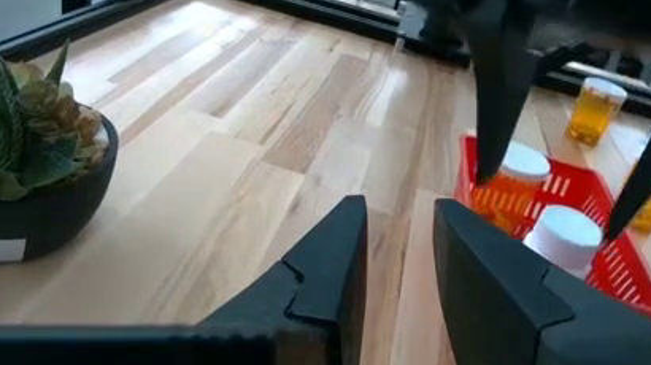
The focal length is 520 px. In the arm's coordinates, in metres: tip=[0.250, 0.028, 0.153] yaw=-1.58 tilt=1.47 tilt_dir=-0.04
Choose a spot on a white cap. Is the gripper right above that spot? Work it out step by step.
White cap: at (566, 237)
Spot straight below the gripper: below the picture
Offset right in the picture ≈ 0.125 m
Offset up in the picture ≈ 0.140 m
Picture right, in the arm's axes = (cos(yaw), sin(yaw)) = (cos(-1.58), sin(-1.58)) = (-0.009, -1.000)
Picture up, in the arm's axes = (-sin(yaw), cos(yaw)) = (1.000, -0.009)
Move = offset right * picture right + offset up * picture up = 0.125 * (-0.009, -1.000) + 0.140 * (1.000, -0.009) = (0.139, -0.126) m
New position = tip + move = (0.250, 0.028) + (0.139, -0.126) = (0.389, -0.098) m
Distance to move = sqrt(0.139^2 + (-0.126)^2) = 0.188 m
Lined up (within 0.02 m)? 0.188 >= 0.02, so no
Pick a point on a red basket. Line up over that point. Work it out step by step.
Red basket: at (575, 189)
Spot straight below the gripper: below the picture
Offset right in the picture ≈ 0.185 m
Offset up in the picture ≈ 0.249 m
Picture right, in the arm's axes = (cos(yaw), sin(yaw)) = (cos(-1.58), sin(-1.58)) = (-0.009, -1.000)
Picture up, in the arm's axes = (-sin(yaw), cos(yaw)) = (1.000, -0.009)
Move = offset right * picture right + offset up * picture up = 0.185 * (-0.009, -1.000) + 0.249 * (1.000, -0.009) = (0.247, -0.187) m
New position = tip + move = (0.250, 0.028) + (0.247, -0.187) = (0.497, -0.159) m
Distance to move = sqrt(0.247^2 + (-0.187)^2) = 0.310 m
Lined up before moving (within 0.02 m)? 0.310 >= 0.02, so no
